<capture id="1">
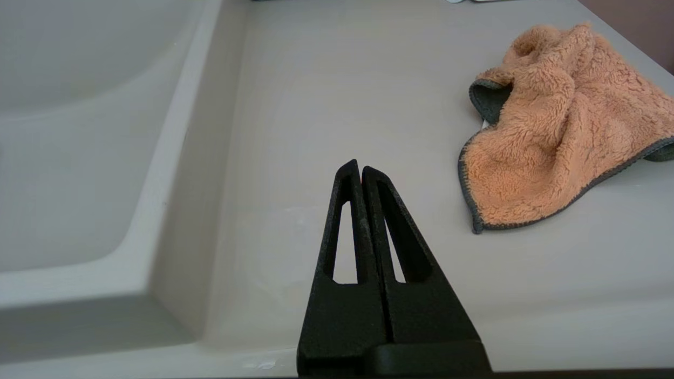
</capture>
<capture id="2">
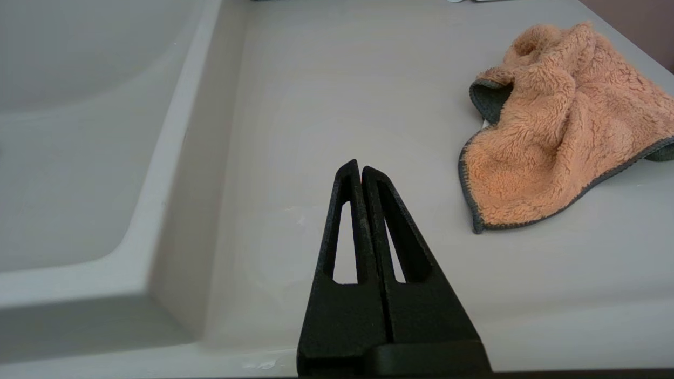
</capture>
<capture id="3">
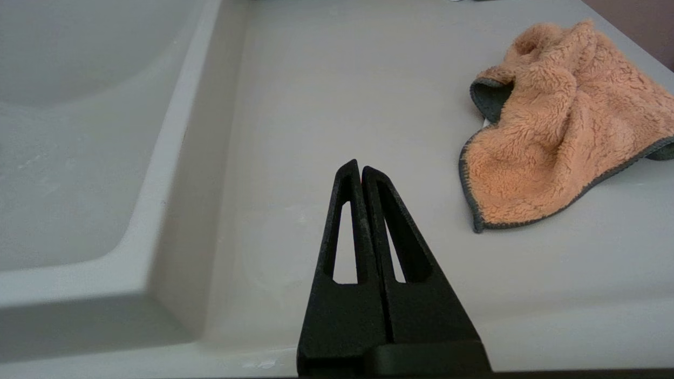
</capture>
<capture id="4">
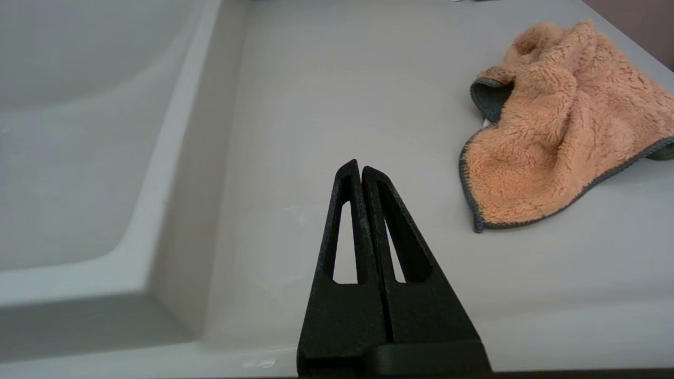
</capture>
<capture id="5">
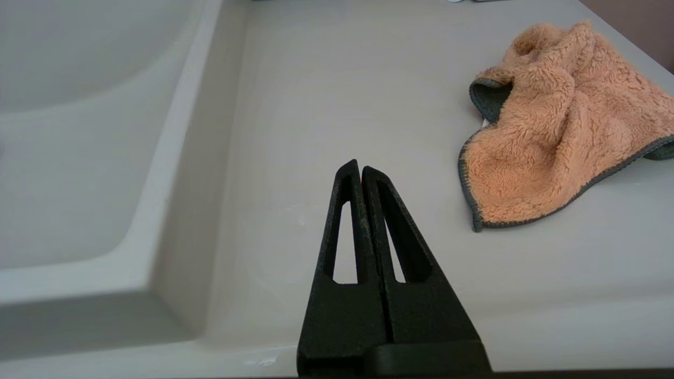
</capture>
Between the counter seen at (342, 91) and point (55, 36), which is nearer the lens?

counter seen at (342, 91)

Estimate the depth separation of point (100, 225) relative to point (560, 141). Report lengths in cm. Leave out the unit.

4.4

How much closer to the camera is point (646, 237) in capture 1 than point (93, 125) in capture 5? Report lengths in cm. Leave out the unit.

15.1

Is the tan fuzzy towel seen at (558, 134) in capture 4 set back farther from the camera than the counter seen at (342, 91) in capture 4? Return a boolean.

false

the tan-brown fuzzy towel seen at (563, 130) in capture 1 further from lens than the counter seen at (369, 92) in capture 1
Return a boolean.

false

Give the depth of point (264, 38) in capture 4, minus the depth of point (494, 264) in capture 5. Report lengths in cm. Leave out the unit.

15.7

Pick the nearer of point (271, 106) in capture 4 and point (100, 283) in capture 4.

point (100, 283) in capture 4

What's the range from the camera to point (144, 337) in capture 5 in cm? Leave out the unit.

18.3

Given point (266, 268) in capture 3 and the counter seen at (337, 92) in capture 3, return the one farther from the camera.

counter seen at (337, 92) in capture 3

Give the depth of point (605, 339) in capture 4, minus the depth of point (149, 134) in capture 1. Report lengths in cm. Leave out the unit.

-15.6

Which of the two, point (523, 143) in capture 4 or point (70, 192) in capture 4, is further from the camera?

point (70, 192) in capture 4

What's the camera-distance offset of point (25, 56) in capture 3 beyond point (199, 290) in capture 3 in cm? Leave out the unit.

16.2

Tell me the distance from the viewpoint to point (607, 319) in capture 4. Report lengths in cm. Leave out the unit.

16.9

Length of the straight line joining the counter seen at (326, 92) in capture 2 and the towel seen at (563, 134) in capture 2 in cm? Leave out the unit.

17.8

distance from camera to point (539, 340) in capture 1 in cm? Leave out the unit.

16.8

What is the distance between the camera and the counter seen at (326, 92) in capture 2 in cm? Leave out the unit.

29.5

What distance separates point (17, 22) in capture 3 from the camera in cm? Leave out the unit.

33.7

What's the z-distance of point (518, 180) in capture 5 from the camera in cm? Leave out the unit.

22.6

